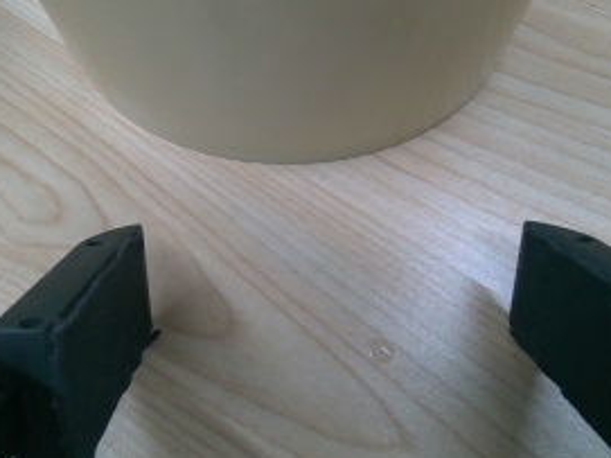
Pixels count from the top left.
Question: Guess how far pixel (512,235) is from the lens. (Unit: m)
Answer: Roughly 0.114 m

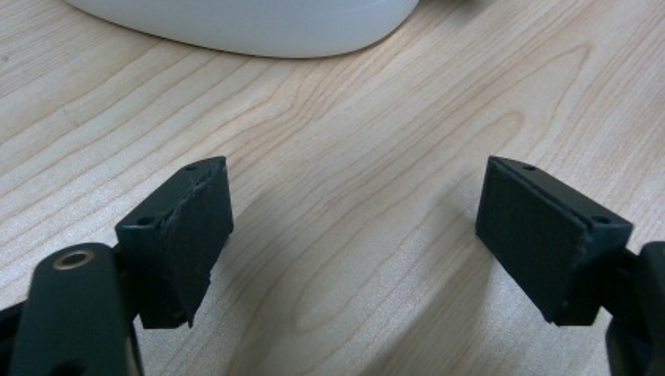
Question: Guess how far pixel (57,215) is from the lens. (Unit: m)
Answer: Roughly 0.105 m

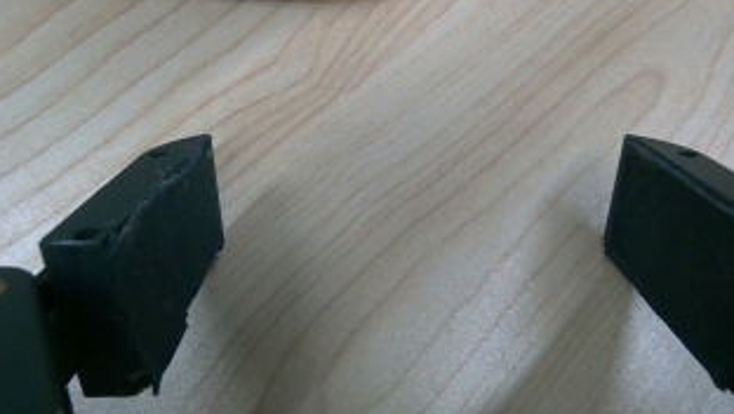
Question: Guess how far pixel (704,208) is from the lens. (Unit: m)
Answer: Roughly 0.069 m

